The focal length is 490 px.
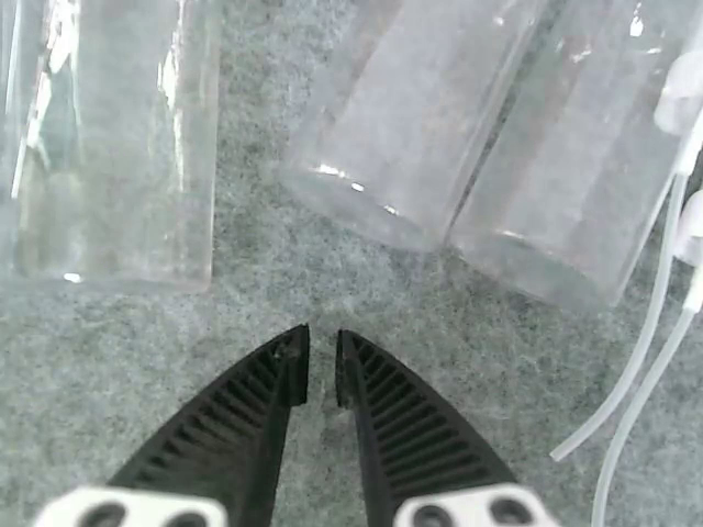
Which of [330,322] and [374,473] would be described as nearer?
[374,473]

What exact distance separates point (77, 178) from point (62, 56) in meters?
0.03

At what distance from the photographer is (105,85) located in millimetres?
132

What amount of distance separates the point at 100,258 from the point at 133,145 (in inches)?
1.22

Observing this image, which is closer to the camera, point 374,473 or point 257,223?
point 374,473

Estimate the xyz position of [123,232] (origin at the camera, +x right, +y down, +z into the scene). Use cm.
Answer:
(-6.2, -0.9, 13.1)

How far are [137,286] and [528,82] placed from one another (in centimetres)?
12.2

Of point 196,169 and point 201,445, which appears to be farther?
point 196,169

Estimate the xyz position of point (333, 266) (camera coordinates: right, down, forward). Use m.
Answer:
(-0.008, 0.000, 0.138)

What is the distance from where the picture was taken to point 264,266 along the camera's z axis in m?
0.14

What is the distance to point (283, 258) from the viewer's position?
136mm

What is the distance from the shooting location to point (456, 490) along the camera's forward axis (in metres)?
0.08

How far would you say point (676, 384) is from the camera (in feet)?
0.49

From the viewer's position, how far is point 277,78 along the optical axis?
13.8 cm

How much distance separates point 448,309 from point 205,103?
8.8 centimetres

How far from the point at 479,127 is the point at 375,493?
100 mm

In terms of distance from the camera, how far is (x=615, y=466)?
0.479 ft

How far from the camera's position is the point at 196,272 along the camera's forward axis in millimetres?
133

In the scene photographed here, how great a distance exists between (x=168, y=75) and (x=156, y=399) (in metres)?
0.09

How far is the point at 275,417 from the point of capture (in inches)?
3.88

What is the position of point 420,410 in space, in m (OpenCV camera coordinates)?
(0.012, 0.029, 0.099)
